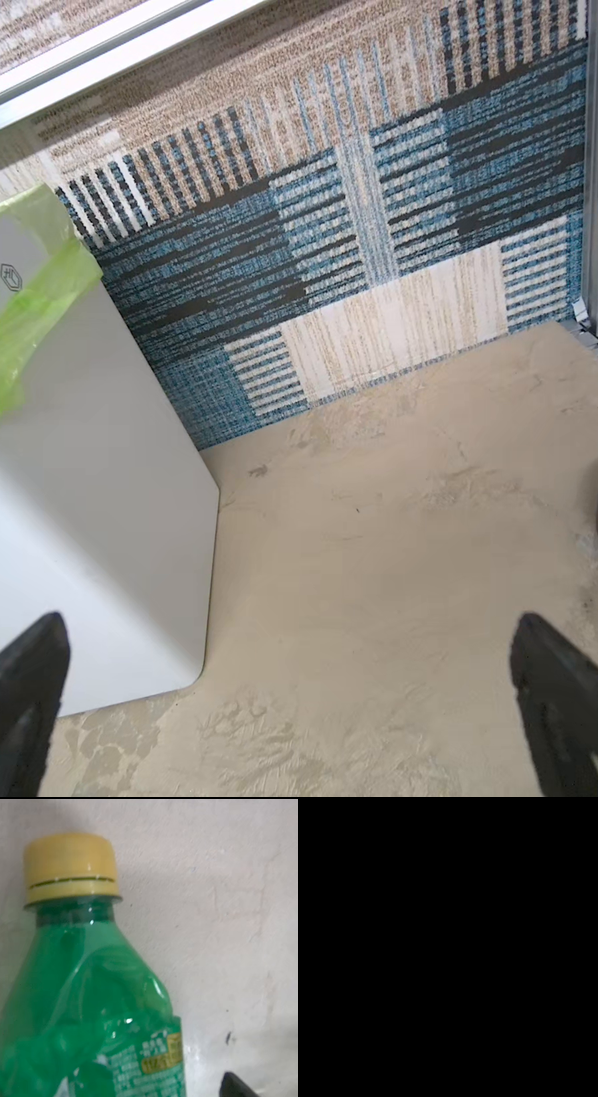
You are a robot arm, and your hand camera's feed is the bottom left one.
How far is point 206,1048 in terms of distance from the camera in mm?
128

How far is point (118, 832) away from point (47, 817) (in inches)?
1.11

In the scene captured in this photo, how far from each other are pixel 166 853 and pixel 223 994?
0.229 ft

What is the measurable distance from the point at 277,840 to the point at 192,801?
4.9 centimetres

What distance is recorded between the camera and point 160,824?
10.6 cm

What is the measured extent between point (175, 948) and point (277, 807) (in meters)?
0.083

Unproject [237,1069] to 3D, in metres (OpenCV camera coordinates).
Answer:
(0.044, 0.059, 0.137)

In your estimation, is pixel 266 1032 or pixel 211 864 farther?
pixel 266 1032

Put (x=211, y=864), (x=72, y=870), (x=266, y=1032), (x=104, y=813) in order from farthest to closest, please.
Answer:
(x=266, y=1032) > (x=211, y=864) > (x=104, y=813) > (x=72, y=870)

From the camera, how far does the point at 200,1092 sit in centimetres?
12.9

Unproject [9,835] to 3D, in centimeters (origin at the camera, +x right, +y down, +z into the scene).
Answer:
(-5.2, -3.9, 8.2)

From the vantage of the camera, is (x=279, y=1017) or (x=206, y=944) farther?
(x=279, y=1017)

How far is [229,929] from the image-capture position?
12.6cm

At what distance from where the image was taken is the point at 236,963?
129 mm

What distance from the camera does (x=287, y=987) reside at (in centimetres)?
14.5

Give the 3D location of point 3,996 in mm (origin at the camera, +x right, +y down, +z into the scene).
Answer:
(-56, 18, 87)

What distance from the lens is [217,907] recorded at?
12.2 cm

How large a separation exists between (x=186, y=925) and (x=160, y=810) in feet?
0.157

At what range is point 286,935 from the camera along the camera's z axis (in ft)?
0.460

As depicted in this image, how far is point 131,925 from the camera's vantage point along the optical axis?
0.105 metres

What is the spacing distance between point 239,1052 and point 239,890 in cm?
7.7

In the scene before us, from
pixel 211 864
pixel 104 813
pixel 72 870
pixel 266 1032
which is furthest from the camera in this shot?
pixel 266 1032

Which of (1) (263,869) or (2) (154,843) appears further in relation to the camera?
(1) (263,869)
